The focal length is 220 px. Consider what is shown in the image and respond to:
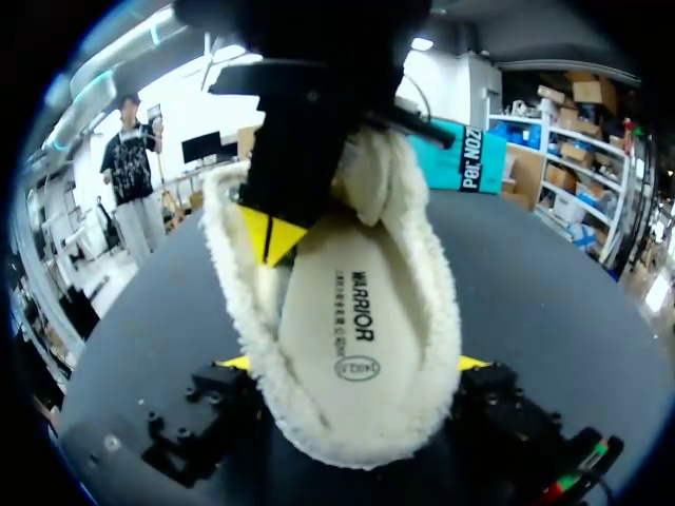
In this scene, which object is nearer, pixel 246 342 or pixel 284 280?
pixel 246 342

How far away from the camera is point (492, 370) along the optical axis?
6.3 cm

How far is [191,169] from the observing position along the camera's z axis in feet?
7.891

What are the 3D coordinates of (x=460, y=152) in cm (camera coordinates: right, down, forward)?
(22.2, -24.0, 36.6)

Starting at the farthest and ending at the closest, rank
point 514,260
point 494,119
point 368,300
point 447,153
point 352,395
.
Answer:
point 494,119 → point 447,153 → point 514,260 → point 368,300 → point 352,395

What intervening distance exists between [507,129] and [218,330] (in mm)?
3550

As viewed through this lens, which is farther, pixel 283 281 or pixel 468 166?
pixel 468 166

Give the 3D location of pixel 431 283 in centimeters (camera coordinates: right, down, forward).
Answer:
(2.9, 0.5, 7.5)

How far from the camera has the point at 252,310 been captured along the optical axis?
82mm

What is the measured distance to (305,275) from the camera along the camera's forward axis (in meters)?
0.112

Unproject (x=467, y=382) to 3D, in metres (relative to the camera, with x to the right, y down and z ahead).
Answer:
(0.041, 0.040, 0.063)

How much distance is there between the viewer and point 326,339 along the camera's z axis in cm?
8.6

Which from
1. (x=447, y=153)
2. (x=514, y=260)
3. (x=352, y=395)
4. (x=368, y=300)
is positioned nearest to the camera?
(x=352, y=395)

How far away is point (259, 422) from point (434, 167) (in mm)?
457

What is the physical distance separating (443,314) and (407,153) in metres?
0.069

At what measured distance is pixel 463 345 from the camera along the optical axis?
4.48 inches

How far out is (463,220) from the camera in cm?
27.5

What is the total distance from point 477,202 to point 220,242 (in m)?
0.417

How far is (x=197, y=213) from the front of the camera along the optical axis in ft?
1.145

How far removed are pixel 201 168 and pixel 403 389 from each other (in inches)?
135.53

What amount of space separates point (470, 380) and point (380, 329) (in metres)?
0.043

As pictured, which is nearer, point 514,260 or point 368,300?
point 368,300

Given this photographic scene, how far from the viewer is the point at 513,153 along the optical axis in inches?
61.16
